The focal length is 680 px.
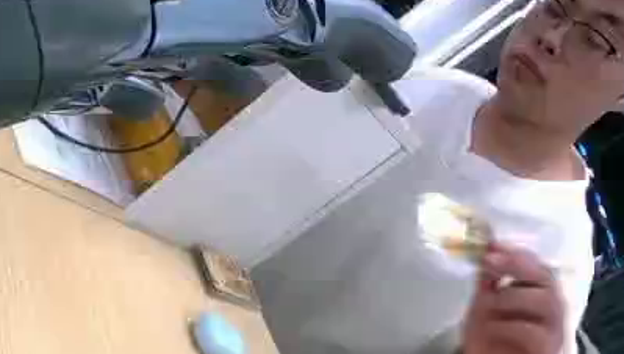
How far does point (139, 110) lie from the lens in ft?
2.281

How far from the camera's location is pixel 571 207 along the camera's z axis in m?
0.792

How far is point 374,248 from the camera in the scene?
0.800 meters

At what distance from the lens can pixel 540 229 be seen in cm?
78.1

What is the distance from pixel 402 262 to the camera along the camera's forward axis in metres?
0.786

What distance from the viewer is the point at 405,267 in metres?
0.786

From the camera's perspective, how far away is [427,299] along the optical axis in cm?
78.0

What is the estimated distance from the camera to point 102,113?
0.728 metres

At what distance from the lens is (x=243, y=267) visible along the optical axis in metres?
0.764
